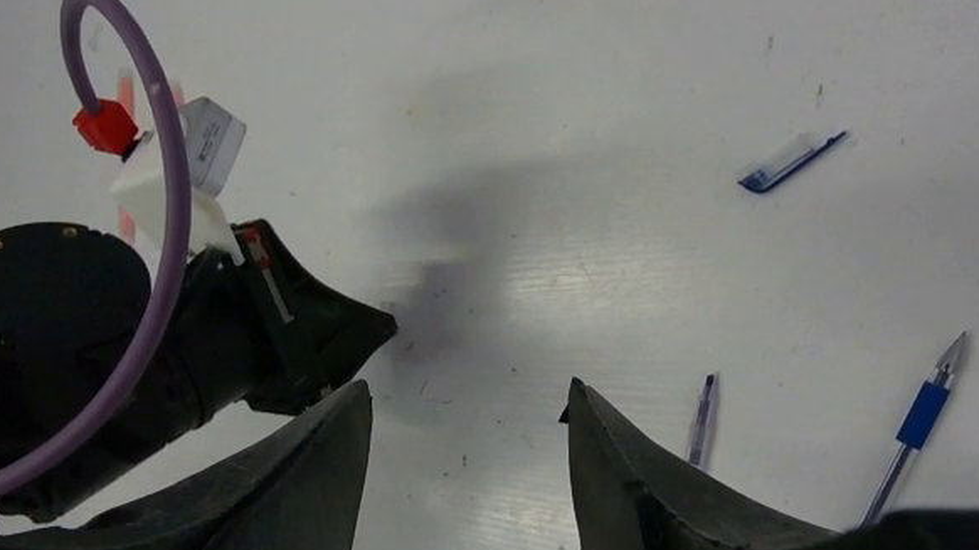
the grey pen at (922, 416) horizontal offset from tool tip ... 19.3cm to the right
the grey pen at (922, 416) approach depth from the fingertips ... 6.9cm
